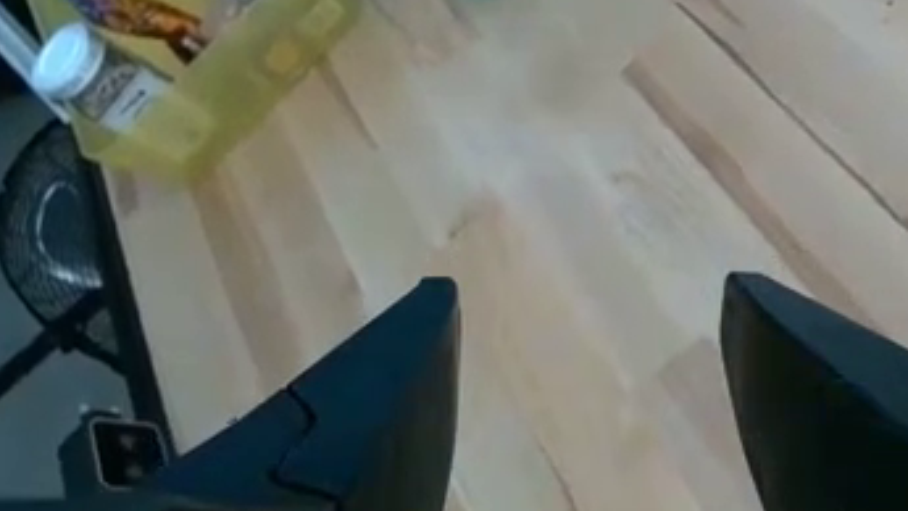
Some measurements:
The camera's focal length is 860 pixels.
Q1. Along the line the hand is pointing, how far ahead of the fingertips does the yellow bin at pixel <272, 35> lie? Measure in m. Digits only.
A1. 0.411

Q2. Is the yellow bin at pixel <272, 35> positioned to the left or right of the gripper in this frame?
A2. left

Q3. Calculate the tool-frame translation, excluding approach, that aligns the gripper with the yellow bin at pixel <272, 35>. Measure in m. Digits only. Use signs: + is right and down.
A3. (-0.160, 0.045)

